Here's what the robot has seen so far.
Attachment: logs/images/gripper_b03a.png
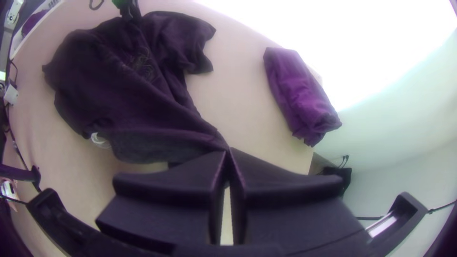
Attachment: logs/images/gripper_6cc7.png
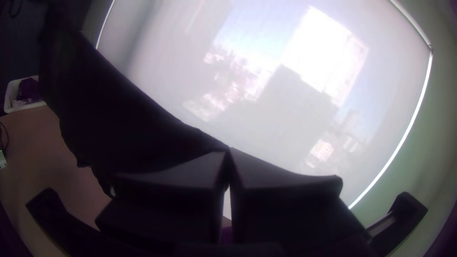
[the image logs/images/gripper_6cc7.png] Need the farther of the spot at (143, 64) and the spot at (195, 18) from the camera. The spot at (143, 64)
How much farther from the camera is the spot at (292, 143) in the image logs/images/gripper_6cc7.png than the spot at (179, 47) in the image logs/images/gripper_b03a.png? 211 mm
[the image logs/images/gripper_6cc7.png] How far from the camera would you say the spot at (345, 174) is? 519 mm
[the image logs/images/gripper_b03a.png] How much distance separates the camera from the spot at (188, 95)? 322 mm
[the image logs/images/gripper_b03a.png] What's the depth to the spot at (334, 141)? 995 mm
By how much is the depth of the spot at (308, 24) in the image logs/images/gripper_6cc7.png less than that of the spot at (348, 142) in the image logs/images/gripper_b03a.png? 434 mm
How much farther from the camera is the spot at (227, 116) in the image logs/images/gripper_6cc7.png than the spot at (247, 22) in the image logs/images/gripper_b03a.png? 96 mm
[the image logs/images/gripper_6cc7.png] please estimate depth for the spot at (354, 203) 511 mm
